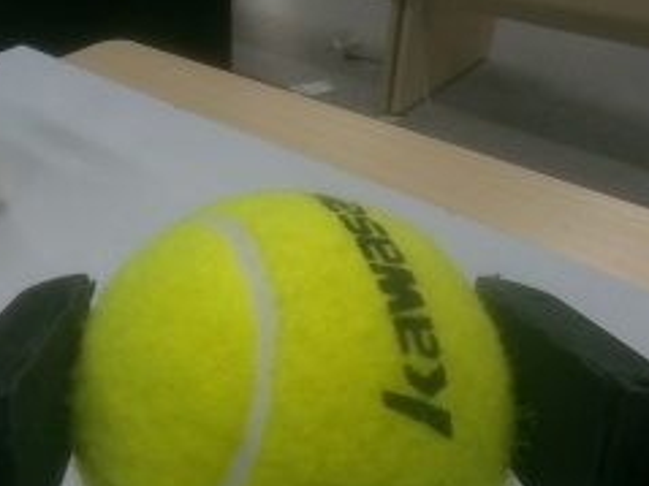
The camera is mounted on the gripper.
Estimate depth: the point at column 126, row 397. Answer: 0.070 m
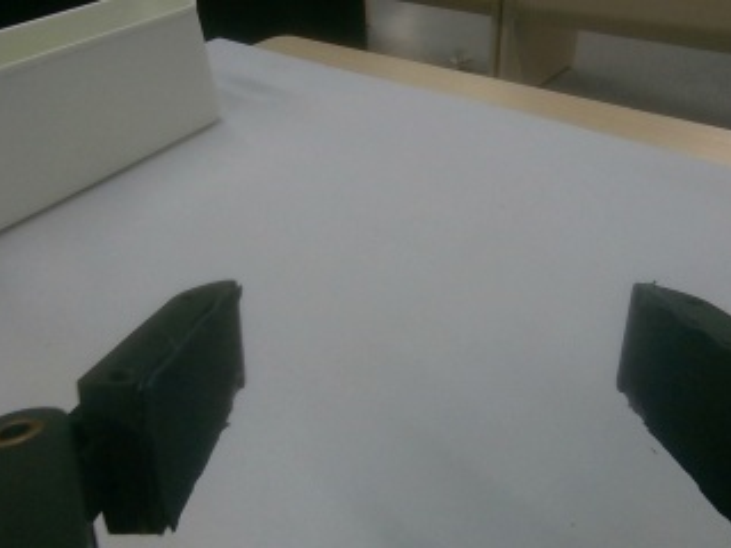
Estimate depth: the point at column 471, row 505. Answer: 0.184 m
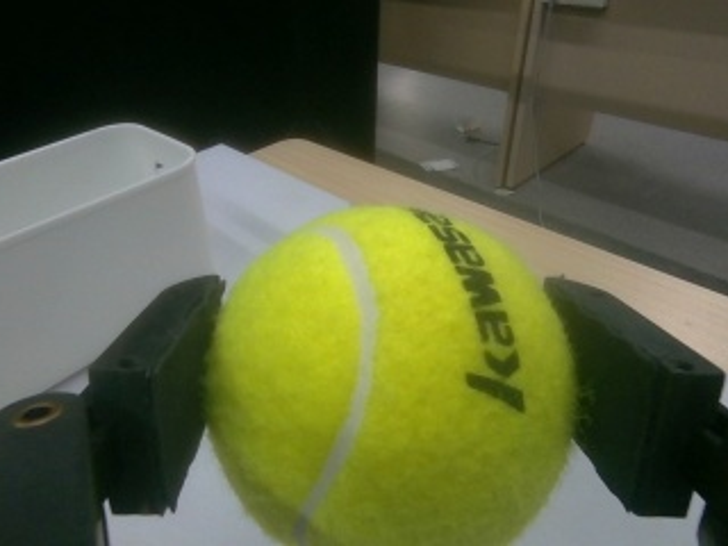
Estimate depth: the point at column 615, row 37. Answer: 1.383 m
